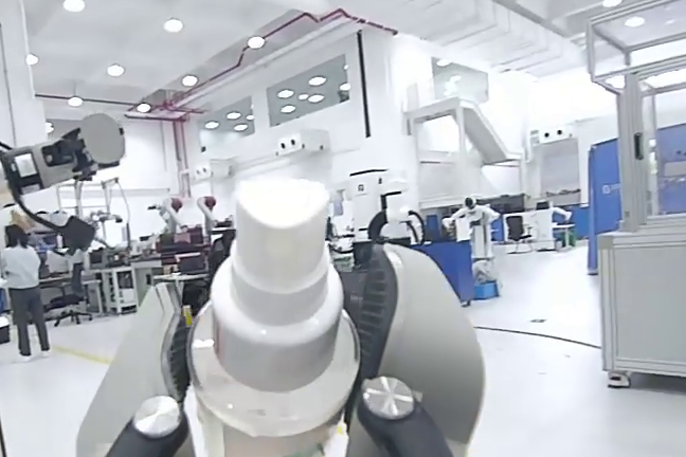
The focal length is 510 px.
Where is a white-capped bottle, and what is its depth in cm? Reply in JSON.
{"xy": [272, 344], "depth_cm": 9.9}
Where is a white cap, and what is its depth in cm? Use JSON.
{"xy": [277, 294], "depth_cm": 9.6}
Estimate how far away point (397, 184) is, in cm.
320.8
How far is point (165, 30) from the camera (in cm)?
576.7
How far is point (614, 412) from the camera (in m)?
2.24
